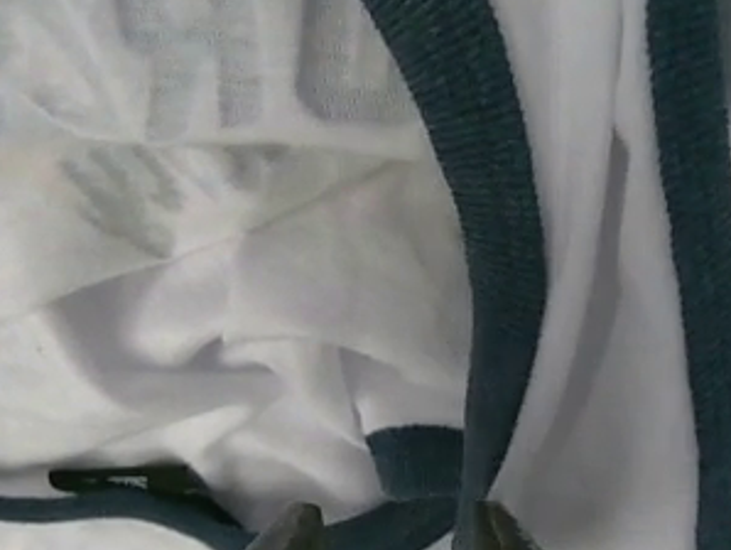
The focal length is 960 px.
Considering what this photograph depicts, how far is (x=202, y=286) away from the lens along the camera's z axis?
0.551 feet

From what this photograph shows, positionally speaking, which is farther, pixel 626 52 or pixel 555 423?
pixel 555 423

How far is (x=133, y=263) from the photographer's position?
0.553 feet

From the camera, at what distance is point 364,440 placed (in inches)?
7.76

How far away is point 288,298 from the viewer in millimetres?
162

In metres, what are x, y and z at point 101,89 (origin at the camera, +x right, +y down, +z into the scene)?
(-0.038, -0.026, 0.144)

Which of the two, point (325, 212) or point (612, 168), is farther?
point (325, 212)

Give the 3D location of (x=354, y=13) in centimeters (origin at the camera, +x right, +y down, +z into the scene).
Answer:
(-0.1, -3.4, 13.2)

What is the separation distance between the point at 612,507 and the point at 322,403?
0.070 meters

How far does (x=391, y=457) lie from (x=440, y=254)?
0.049 m

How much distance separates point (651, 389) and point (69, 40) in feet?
0.311

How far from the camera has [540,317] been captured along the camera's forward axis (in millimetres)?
130

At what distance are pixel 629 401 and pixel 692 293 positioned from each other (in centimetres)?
1.8

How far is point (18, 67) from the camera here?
0.487ft

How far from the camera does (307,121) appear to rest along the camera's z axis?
5.43 inches

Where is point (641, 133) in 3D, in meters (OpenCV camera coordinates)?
(0.033, -0.017, 0.117)

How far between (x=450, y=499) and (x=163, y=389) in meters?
0.065

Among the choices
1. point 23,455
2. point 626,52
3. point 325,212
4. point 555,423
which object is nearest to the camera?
point 626,52

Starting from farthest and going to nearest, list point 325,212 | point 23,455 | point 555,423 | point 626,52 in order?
point 23,455, point 325,212, point 555,423, point 626,52

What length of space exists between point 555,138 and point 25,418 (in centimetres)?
12.3

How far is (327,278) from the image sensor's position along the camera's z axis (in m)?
0.161

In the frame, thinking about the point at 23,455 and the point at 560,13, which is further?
the point at 23,455

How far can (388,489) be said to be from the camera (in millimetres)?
192
